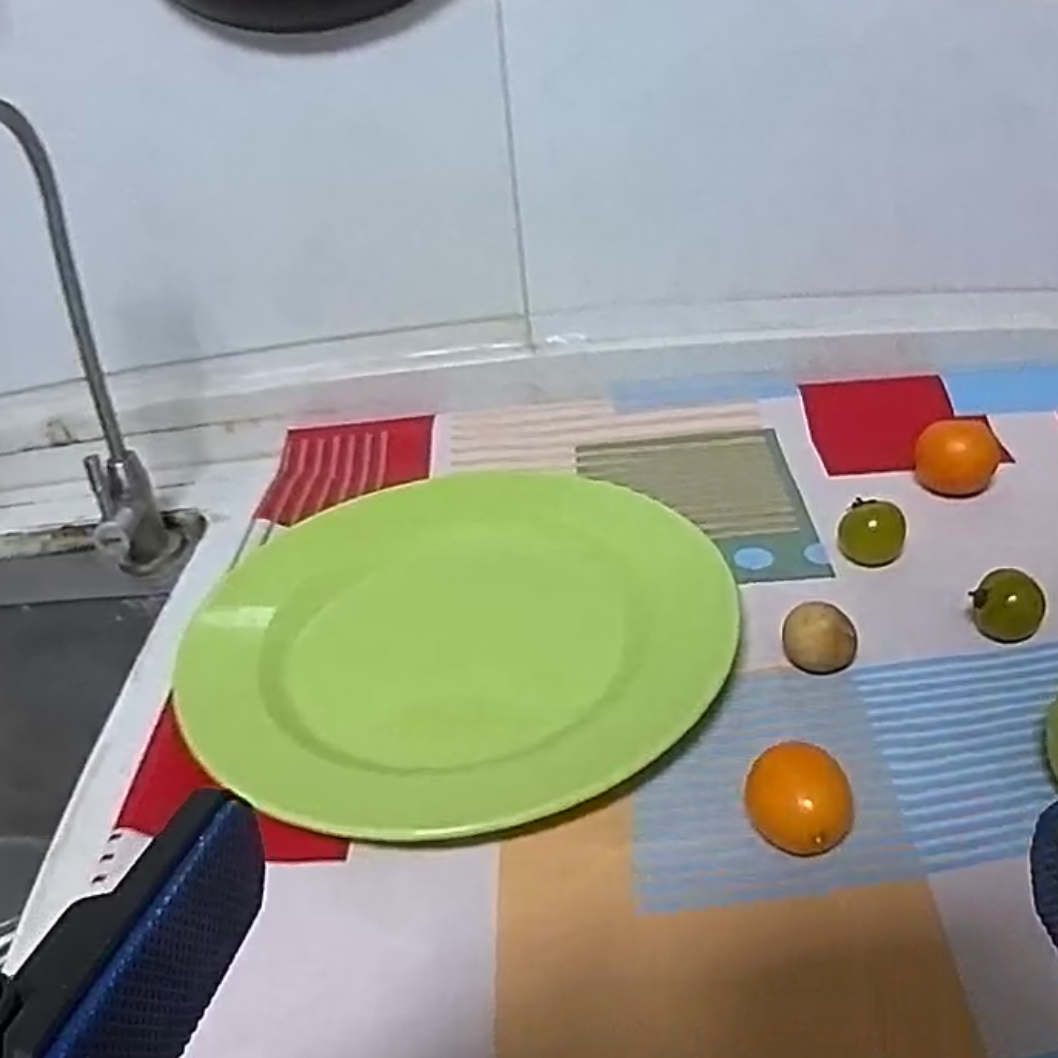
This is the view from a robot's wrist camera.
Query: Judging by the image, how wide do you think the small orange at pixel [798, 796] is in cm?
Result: about 3.2 cm
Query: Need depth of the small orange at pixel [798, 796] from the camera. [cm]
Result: about 26.7 cm
